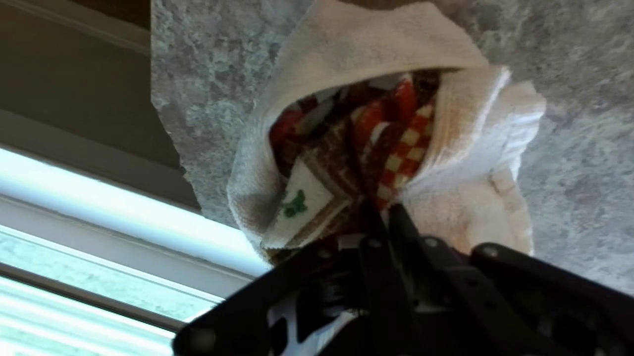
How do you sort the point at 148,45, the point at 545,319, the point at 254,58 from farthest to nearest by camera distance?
the point at 148,45 > the point at 254,58 > the point at 545,319

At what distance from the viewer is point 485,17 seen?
8.76 inches

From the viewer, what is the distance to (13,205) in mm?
469

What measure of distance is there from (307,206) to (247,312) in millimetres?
70

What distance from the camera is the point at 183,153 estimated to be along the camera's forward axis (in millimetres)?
329

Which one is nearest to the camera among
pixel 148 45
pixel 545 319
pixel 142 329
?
pixel 545 319

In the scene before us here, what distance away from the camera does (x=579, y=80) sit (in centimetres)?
23.5

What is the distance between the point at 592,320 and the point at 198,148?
0.974 ft

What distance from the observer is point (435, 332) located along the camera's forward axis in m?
0.088

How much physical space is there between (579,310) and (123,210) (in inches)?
18.66

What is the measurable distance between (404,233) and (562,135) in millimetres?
193

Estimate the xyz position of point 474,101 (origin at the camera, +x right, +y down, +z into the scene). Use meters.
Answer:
(0.064, -0.033, 0.150)

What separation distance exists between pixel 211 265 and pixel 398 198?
1.292ft

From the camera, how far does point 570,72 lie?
23.3 cm

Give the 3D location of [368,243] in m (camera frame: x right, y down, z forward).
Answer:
(0.017, 0.022, 0.127)

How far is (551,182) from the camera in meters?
0.283

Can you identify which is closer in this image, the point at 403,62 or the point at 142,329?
the point at 403,62

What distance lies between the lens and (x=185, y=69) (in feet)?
0.915

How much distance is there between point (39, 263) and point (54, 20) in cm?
52.1

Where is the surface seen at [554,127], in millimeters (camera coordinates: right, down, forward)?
(166, -38, 256)

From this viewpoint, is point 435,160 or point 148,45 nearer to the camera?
point 435,160

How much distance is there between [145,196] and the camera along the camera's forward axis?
1.432 feet

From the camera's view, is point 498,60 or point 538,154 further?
point 538,154
